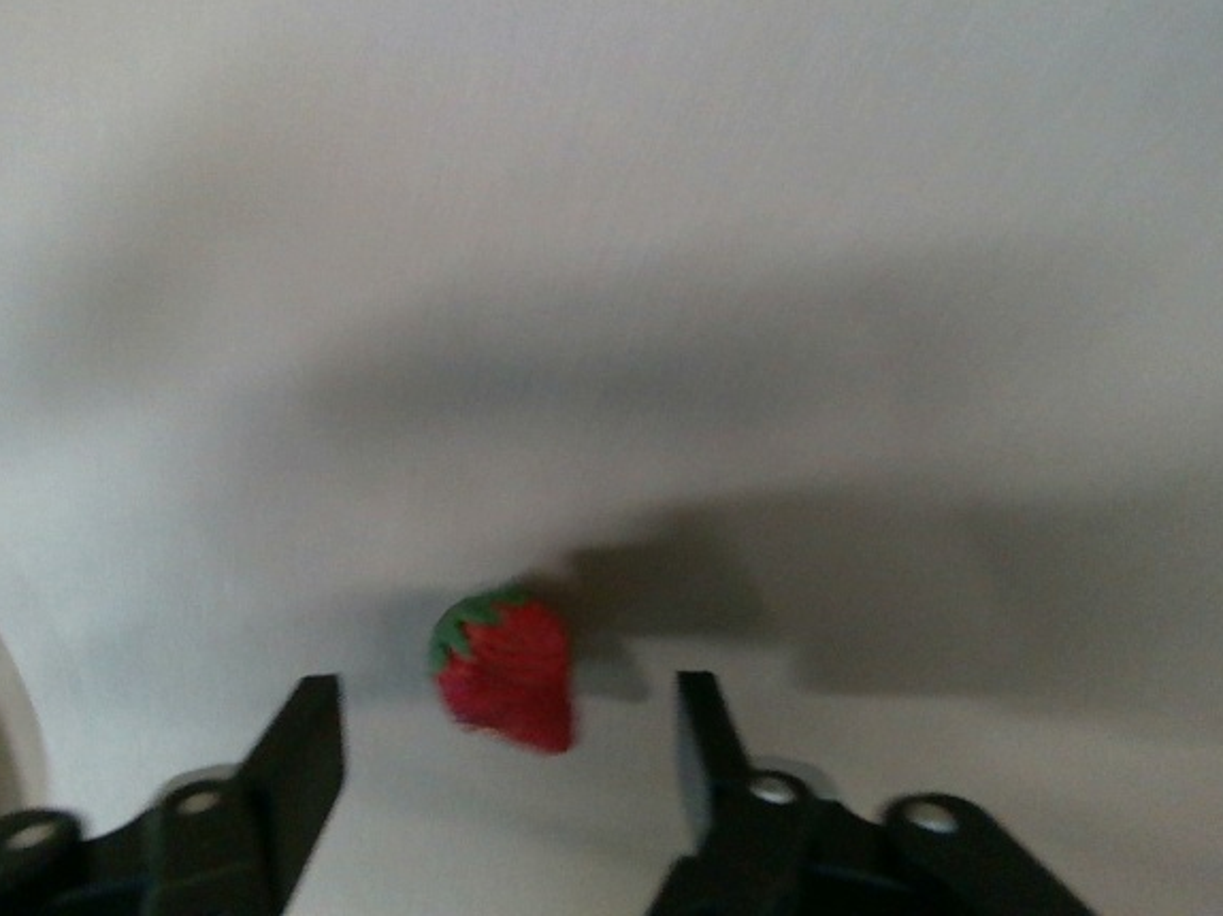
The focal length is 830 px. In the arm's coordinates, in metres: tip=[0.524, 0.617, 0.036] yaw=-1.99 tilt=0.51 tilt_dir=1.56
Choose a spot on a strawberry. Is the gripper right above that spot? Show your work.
Strawberry: at (510, 672)
Going straight down, the gripper lands at: (555, 655)
Error right in the image ~ -0.008 m
Error up in the image ~ -0.002 m
Image right, in the arm's axes = (cos(yaw), sin(yaw)) = (cos(-1.99), sin(-1.99)) = (-0.407, -0.913)
Image up, in the arm's axes = (-sin(yaw), cos(yaw)) = (0.913, -0.407)
Move = error right * image right + error up * image up = -0.008 * (-0.407, -0.913) + (-0.002) * (0.913, -0.407) = (0.001, 0.008) m
Target = tip + move = (0.524, 0.617) + (0.001, 0.008) = (0.525, 0.625) m
Distance to move = sqrt(0.001**2 + 0.008**2) = 0.008 m
Lined up (within 0.02 m)? 0.008 < 0.02, so yes
